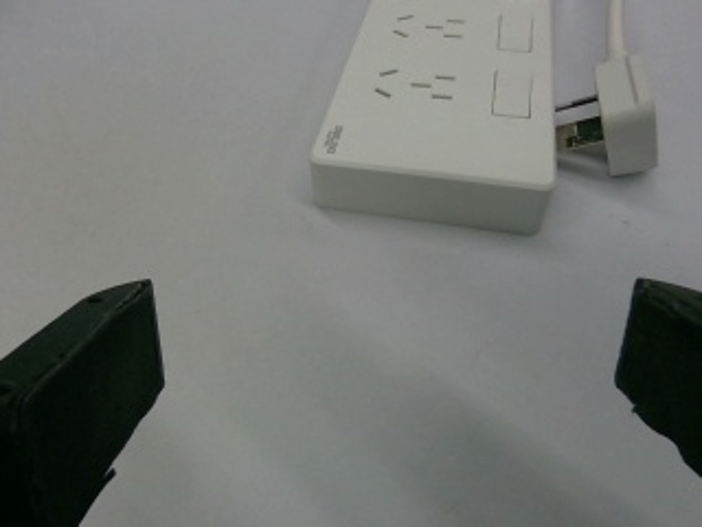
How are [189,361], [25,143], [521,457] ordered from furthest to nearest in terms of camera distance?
[25,143] > [189,361] > [521,457]

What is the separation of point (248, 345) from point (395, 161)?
0.267 feet

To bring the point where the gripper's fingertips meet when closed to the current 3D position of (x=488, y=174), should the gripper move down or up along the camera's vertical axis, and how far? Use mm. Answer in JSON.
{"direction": "up", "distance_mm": 37}

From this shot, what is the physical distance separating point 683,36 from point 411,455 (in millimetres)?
256

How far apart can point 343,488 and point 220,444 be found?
1.50 inches

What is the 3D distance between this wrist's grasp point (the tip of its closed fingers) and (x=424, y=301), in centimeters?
5.4

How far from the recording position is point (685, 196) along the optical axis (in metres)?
0.185

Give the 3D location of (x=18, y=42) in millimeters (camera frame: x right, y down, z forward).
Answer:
(-201, -133, 282)

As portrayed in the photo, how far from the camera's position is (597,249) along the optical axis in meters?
0.173

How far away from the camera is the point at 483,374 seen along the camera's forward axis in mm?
148

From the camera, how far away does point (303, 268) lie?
17.4 centimetres

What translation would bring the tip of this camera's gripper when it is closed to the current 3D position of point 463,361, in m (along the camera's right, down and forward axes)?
(0.028, 0.024, 0.038)

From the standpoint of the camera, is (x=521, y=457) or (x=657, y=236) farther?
(x=657, y=236)

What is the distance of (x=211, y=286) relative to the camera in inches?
6.76

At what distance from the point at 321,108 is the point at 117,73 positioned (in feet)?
0.395

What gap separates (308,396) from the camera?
146 millimetres

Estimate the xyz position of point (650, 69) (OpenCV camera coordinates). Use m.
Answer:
(0.146, -0.095, 0.233)

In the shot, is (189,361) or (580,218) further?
(580,218)

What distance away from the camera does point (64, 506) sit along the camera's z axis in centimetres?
6.3

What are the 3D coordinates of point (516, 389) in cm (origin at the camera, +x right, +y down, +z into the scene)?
(5.0, 3.8, 14.4)

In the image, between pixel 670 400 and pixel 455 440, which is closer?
pixel 670 400

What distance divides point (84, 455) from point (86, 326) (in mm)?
19

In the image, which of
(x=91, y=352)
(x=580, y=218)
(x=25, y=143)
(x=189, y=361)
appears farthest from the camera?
(x=25, y=143)

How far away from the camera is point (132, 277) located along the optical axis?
0.577ft

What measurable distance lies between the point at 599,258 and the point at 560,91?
98 millimetres

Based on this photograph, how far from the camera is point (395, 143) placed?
175 mm

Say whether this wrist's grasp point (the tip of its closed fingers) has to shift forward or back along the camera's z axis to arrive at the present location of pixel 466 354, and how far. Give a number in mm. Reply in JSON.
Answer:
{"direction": "forward", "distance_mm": 39}
